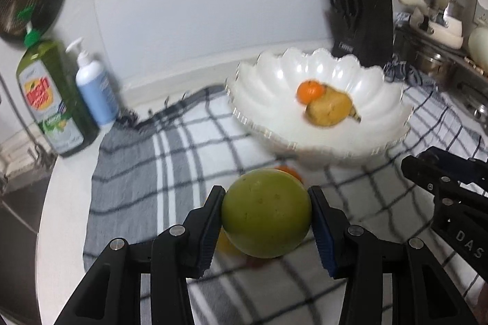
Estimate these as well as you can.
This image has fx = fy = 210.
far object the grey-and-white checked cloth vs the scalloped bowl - the scalloped bowl
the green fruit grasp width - 4.2cm
